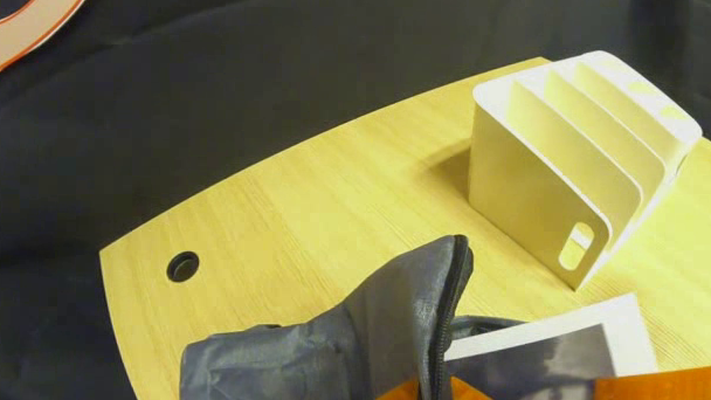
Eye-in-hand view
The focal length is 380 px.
[INFO] more remote of the light wooden table @ 338,199 and pixel 502,297: light wooden table @ 338,199
[INFO] pixel 419,2 depth (from camera) (meters): 0.57
[INFO] depth reading for pixel 391,57 (meters): 0.64
